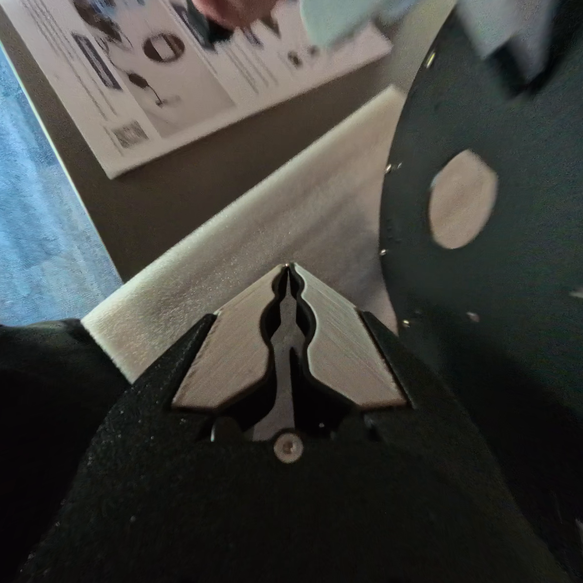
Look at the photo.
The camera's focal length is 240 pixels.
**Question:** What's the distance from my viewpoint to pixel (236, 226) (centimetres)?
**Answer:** 17.9

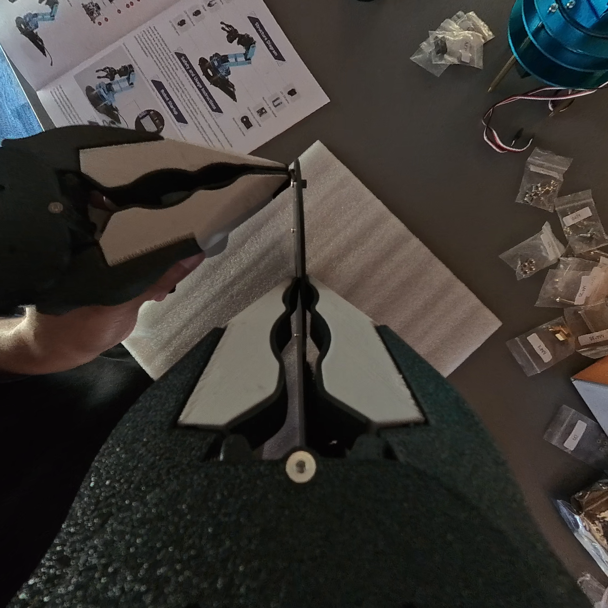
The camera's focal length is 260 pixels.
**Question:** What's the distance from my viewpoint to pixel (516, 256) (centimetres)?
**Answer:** 27.2

